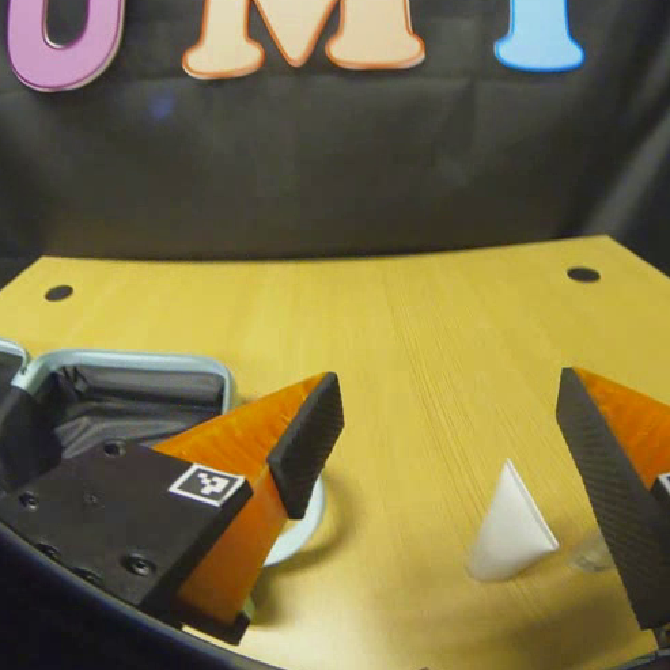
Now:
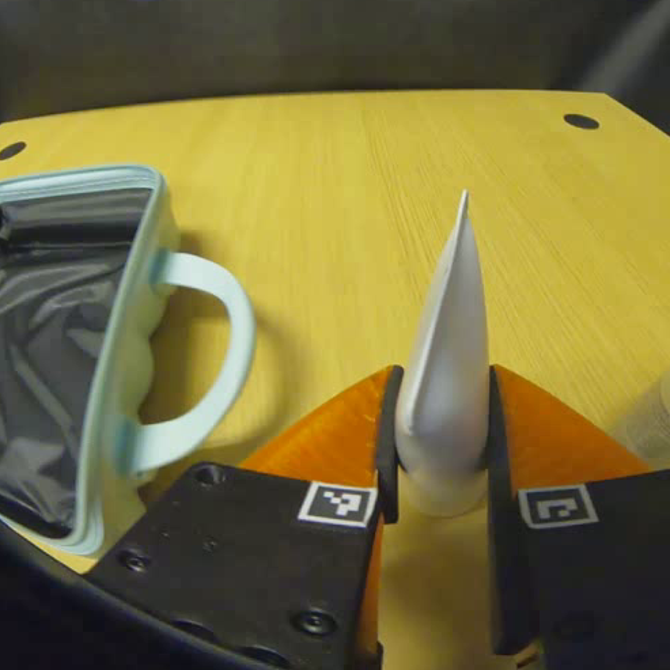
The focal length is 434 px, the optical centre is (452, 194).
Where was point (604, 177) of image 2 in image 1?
[604, 333]
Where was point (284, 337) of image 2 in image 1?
[338, 484]
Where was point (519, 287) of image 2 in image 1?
[526, 448]
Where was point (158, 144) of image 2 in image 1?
[203, 309]
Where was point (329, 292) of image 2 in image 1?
[370, 459]
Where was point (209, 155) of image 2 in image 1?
[251, 325]
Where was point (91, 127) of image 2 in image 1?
[132, 279]
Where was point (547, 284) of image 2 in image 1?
[549, 444]
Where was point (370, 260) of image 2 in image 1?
[401, 431]
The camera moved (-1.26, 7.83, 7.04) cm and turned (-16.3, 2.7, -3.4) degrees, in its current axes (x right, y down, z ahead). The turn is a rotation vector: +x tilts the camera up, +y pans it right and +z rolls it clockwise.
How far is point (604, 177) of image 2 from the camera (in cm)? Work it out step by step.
Same point in image 1: (604, 333)
Lens distortion: too large to triangulate
Estimated depth ≈ 45.5 cm
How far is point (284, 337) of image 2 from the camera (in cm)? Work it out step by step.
Same point in image 1: (338, 484)
Lens distortion: too large to triangulate
Estimated depth ≈ 24.2 cm
